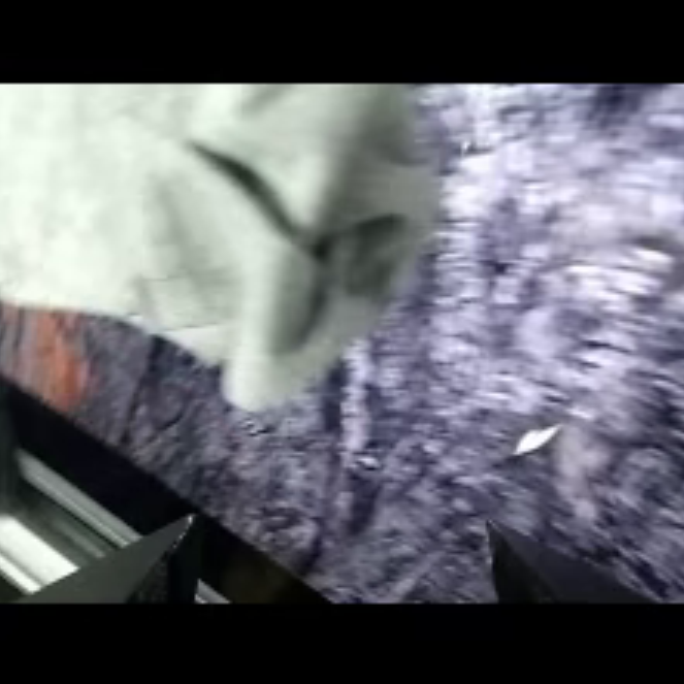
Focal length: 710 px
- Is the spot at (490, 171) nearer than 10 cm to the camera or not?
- nope
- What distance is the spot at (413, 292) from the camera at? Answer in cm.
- 25.7 cm
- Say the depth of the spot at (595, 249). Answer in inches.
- 9.1 in
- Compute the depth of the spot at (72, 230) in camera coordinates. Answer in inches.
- 11.9 in
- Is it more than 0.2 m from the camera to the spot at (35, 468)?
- yep
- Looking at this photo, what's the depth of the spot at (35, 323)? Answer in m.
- 0.327 m
